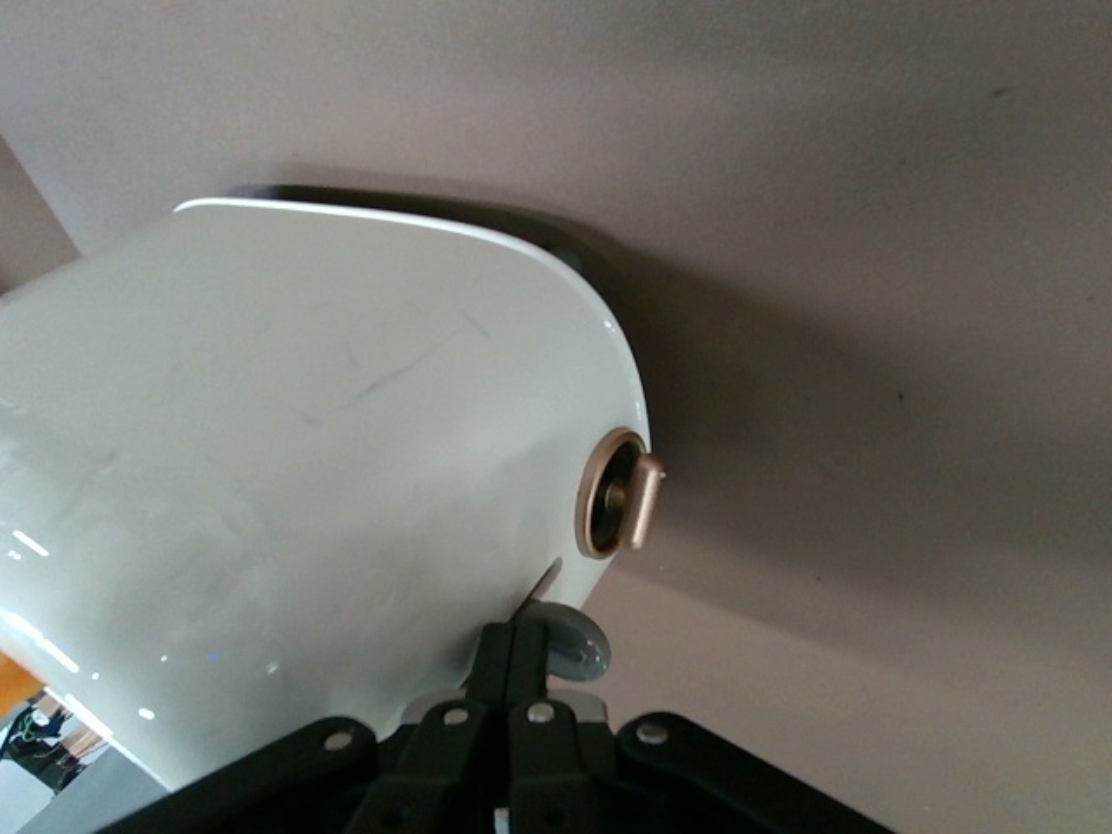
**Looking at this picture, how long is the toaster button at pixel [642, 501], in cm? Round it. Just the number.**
4

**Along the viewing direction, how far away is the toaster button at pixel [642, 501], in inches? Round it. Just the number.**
8

